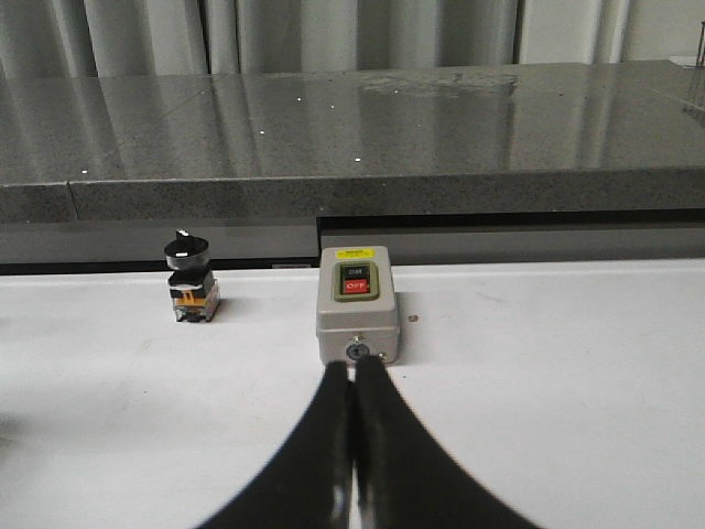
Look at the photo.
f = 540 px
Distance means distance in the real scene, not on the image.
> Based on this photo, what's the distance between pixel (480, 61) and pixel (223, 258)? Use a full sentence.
Taking depth into account, pixel (480, 61) and pixel (223, 258) are 0.771 m apart.
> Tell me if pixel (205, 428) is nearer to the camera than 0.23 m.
No
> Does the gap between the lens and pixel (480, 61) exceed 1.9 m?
No
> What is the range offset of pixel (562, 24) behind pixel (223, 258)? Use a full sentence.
Along the depth axis, pixel (562, 24) lies beyond pixel (223, 258) by 0.498 m.
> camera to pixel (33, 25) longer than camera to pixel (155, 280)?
Yes
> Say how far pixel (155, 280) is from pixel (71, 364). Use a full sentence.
A straight line from pixel (155, 280) to pixel (71, 364) would be 0.128 m long.
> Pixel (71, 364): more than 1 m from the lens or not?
No
